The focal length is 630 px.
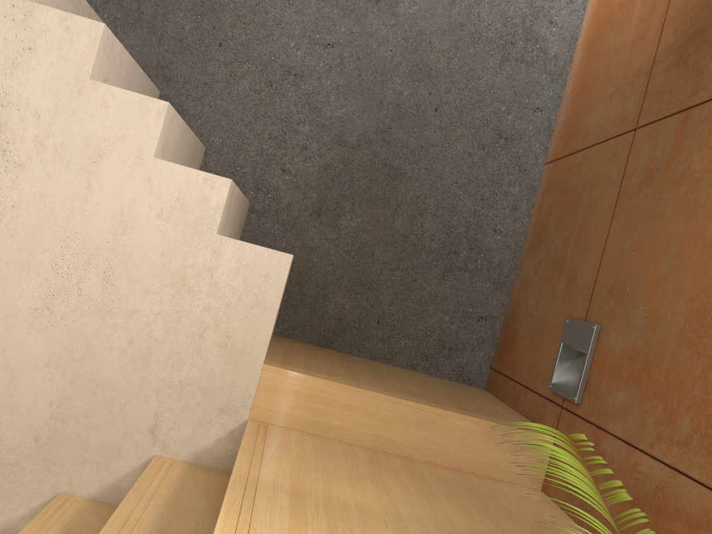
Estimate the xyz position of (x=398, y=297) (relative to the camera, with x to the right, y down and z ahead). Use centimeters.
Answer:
(19, 14, 287)

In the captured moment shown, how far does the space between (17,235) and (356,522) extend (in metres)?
1.35

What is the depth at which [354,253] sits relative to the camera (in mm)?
2849

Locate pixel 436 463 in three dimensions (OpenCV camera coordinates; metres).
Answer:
(0.26, 0.65, 2.08)

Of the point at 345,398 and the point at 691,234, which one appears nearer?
the point at 691,234

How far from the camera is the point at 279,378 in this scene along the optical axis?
203 centimetres

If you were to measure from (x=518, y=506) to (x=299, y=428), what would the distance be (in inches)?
27.8

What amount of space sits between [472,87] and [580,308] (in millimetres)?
1220

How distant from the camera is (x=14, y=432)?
6.41 feet

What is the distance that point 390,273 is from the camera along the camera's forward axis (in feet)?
9.40

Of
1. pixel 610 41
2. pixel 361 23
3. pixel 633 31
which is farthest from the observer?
pixel 361 23

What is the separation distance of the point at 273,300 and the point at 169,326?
0.33 metres

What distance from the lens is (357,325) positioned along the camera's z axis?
285cm

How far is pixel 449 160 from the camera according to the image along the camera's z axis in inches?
114

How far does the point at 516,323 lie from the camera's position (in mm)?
2737

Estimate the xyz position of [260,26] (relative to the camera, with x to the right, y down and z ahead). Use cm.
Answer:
(-42, -107, 280)

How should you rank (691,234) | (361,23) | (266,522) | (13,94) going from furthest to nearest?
1. (361,23)
2. (13,94)
3. (691,234)
4. (266,522)

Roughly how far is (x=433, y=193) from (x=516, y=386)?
93cm

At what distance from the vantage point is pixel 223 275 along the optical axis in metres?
2.01

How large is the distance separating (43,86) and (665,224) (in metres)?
1.90

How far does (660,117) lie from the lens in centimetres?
200

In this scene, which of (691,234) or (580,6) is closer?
(691,234)

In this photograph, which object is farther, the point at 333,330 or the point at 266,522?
the point at 333,330
